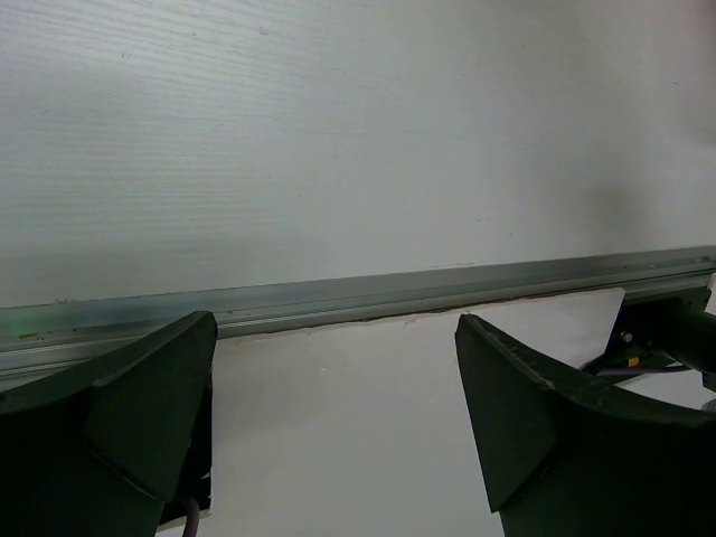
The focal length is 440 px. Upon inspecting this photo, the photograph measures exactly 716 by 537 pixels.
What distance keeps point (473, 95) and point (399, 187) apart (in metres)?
0.076

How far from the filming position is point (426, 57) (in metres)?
0.252

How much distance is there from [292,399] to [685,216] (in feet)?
1.473

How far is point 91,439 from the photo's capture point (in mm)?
81

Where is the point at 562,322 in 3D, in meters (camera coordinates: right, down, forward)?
(0.197, 0.046, 0.404)

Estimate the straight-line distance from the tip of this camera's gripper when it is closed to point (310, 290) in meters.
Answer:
0.124

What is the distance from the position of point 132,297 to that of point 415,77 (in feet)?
0.646

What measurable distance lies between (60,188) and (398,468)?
12.10 inches

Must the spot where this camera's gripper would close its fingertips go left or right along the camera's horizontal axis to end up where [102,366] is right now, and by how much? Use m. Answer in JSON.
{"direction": "left", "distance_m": 0.049}

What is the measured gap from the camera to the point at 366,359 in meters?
0.304

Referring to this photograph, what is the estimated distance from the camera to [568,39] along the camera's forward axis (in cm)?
29.8

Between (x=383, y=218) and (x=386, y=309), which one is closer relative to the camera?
(x=383, y=218)

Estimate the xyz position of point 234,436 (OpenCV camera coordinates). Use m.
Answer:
(-0.072, 0.102, 0.273)

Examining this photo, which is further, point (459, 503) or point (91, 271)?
point (459, 503)

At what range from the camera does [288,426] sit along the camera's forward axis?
0.952 ft

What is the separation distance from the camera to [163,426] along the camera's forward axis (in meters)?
0.111

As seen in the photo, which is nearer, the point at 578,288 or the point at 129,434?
the point at 129,434

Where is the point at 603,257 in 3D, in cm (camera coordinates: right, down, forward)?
(24.0, -1.4, 41.2)

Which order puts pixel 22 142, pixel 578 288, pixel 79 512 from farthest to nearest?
1. pixel 578 288
2. pixel 22 142
3. pixel 79 512

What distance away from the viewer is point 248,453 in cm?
28.2

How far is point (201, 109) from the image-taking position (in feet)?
0.677

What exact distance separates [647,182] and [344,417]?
0.348 m

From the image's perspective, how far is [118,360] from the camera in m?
0.098

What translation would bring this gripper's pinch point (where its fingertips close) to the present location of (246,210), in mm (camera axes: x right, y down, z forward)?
(-49, -50, 85)

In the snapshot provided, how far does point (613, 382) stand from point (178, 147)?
0.512 m

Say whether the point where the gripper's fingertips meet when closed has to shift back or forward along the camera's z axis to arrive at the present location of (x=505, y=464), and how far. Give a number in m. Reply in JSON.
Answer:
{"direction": "back", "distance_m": 0.046}

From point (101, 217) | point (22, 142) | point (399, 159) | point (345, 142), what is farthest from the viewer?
point (399, 159)
